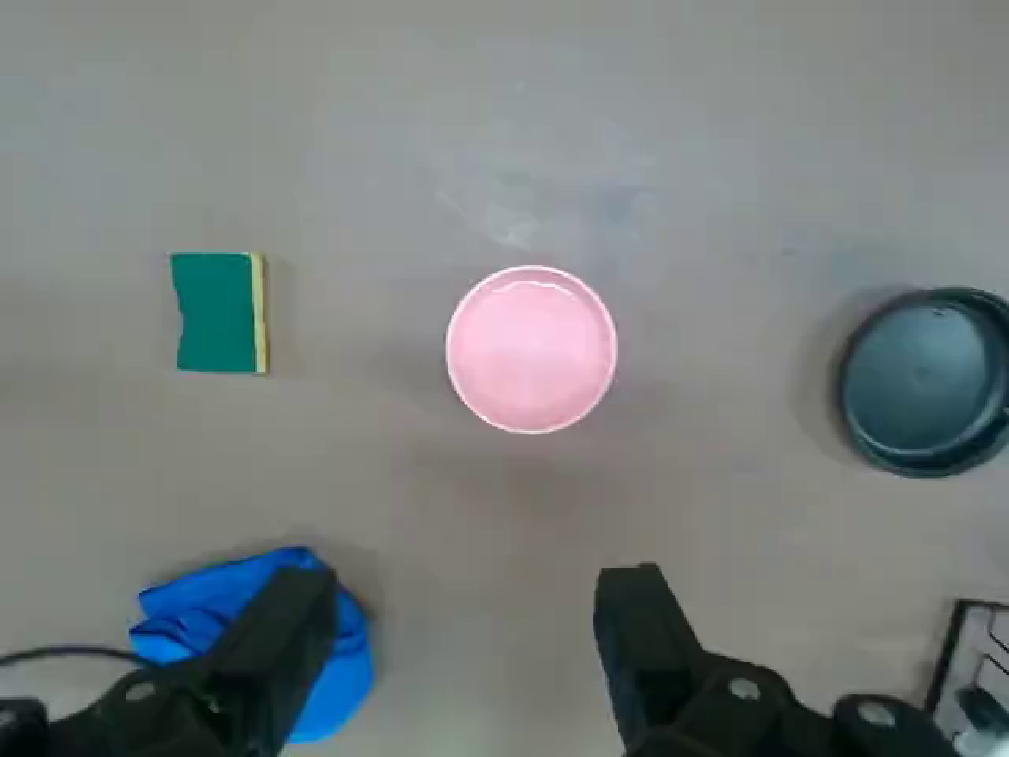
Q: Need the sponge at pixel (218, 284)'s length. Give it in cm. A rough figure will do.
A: It comes to about 10cm.
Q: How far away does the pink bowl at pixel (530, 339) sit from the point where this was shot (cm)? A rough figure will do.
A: That's 51cm.
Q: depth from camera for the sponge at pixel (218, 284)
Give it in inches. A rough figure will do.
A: The camera is 20in from the sponge at pixel (218, 284).
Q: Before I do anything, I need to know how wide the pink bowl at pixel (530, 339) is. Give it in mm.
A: Close to 136mm.
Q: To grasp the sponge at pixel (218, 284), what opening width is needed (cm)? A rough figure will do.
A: It's about 7cm across.
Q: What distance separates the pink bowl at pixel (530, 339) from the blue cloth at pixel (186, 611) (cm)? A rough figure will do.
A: About 42cm, straight-line.
